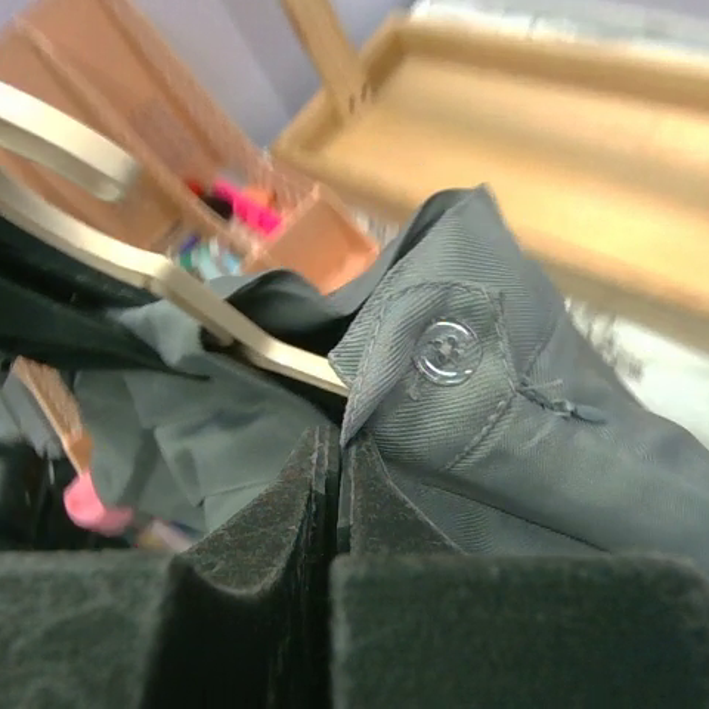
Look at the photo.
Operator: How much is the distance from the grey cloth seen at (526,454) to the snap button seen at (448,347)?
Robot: 31 mm
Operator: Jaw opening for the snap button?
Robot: 15 mm
